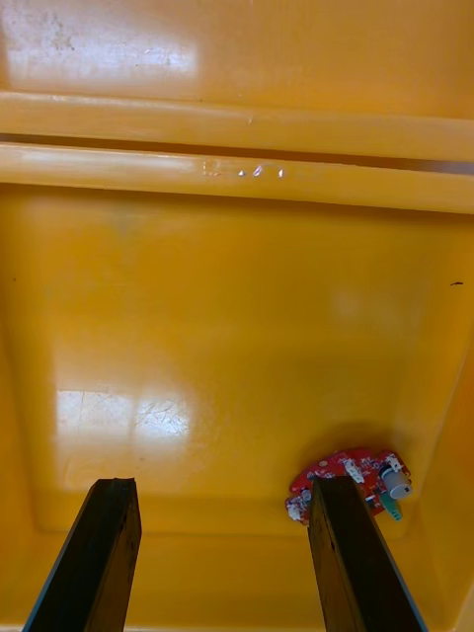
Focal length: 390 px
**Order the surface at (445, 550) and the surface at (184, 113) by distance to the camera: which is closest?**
surface at (184, 113)

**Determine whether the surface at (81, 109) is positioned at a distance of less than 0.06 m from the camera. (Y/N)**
N

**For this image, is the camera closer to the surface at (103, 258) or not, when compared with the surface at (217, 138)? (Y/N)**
N

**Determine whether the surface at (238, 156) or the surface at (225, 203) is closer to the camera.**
surface at (238, 156)

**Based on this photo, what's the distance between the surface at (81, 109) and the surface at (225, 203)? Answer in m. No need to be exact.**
0.09

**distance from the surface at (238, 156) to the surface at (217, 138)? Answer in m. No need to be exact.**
0.01

